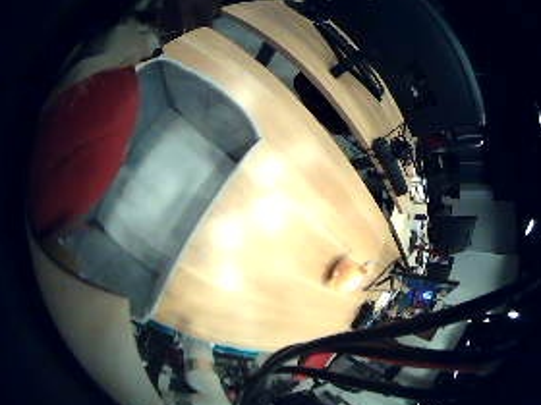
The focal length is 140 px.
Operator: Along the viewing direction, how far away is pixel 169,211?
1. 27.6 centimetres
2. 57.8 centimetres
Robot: 1.
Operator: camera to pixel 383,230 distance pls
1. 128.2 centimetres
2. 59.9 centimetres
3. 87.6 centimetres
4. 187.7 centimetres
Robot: 2.
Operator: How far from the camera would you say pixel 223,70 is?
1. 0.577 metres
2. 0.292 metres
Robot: 2.
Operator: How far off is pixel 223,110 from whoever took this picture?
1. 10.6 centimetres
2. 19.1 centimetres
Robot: 2.
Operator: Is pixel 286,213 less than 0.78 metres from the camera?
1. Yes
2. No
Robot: 1.
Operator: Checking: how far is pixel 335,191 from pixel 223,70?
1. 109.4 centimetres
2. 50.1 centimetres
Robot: 2.
